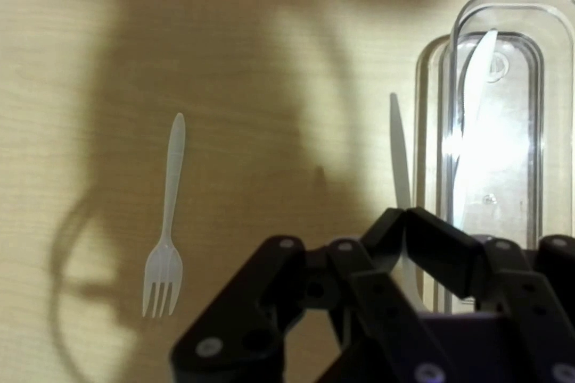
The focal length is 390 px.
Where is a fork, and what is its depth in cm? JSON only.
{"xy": [165, 253], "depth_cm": 28.9}
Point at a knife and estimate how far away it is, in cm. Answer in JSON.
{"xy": [400, 160], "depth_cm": 28.7}
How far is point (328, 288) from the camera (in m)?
0.114
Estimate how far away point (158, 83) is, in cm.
29.4
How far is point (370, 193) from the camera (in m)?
0.287
